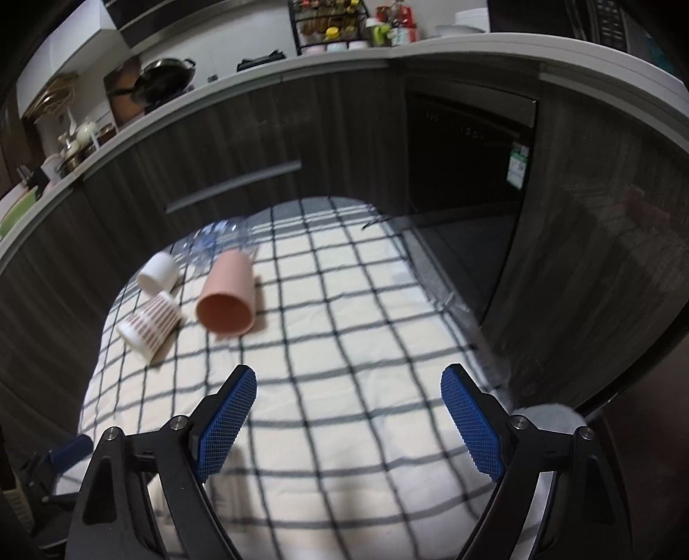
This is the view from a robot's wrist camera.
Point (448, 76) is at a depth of 17 inches.
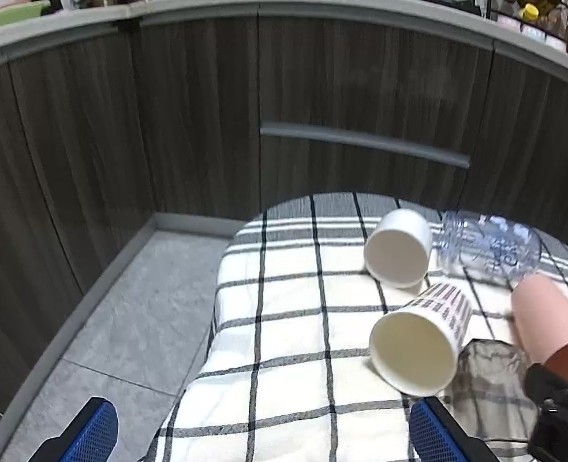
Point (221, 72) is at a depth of 36 inches.
